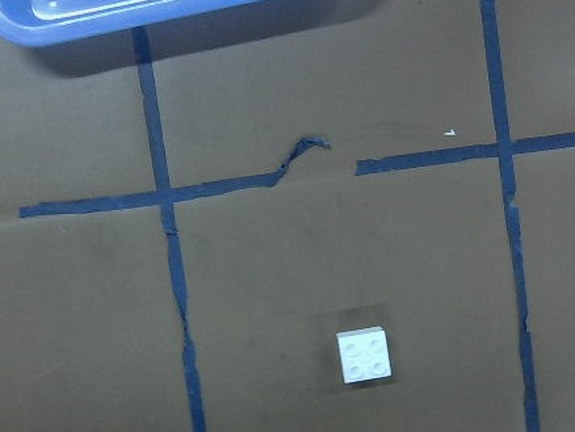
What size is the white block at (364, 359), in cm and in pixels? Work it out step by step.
Real span: about 3.3 cm
Edges: (360, 330), (367, 378)
Span in pixels = sqrt((367 - 360)^2 + (378 - 330)^2) = 49 px
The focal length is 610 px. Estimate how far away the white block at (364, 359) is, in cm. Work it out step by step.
Distance from the camera = focal length * real span / span in pixels = 610 * 3.3 / 49 = 41.1 cm
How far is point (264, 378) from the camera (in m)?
0.43
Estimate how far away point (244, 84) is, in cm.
41.7
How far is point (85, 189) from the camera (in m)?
0.42
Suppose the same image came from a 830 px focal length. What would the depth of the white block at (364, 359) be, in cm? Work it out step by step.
Distance from the camera = focal length * real span / span in pixels = 830 * 3.3 / 49 = 55.9 cm
